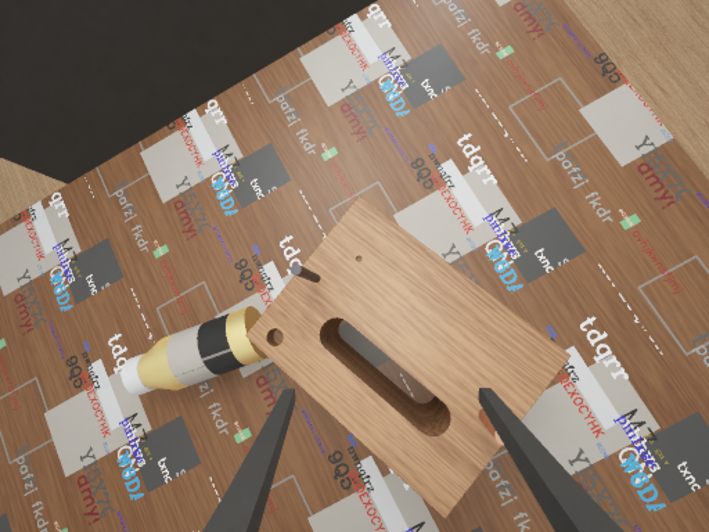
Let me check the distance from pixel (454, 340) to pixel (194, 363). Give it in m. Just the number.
0.184

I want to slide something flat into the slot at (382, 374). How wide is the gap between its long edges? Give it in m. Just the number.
0.021

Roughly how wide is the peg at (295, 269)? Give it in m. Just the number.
0.006

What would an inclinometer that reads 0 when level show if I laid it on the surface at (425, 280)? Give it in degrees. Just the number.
0

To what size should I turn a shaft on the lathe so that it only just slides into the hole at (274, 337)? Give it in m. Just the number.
0.011

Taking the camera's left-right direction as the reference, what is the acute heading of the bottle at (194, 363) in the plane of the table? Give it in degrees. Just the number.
19

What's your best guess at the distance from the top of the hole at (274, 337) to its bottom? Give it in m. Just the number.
0.013

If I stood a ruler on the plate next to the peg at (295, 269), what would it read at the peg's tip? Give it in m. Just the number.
0.045

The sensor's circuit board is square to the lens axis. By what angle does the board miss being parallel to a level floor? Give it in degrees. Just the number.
10

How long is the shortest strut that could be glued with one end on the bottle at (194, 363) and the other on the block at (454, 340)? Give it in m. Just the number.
0.011

